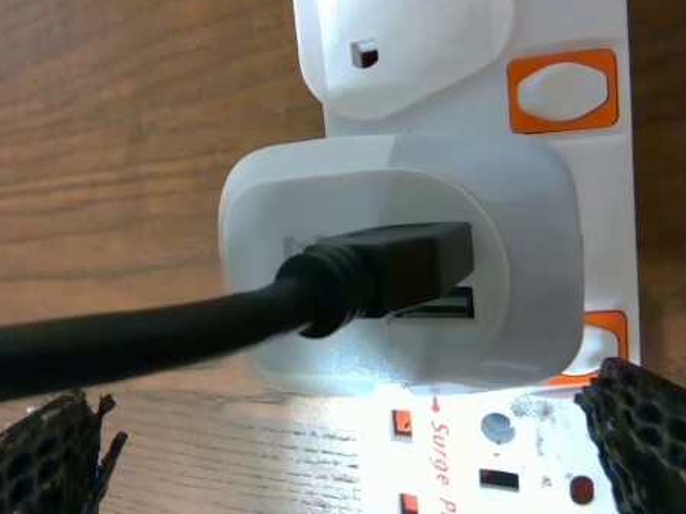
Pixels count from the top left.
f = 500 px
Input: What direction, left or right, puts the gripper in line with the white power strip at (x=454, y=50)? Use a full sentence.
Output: The white power strip at (x=454, y=50) is positioned to the gripper's right.
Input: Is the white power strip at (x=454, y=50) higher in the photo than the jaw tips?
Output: Yes.
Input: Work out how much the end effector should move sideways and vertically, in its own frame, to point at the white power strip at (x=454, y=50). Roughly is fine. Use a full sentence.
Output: To center the white power strip at (x=454, y=50) on the tool axis, the gripper moves 3 centimetres right and 6 centimetres up.
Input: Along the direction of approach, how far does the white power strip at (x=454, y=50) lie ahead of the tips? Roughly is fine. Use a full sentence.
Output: Projected onto the approach axis, the distance from the fingertips to the white power strip at (x=454, y=50) comes to 4 centimetres.
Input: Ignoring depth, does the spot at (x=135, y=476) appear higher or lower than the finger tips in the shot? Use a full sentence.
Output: In the shot, the spot at (x=135, y=476) appears lower than the finger tips.
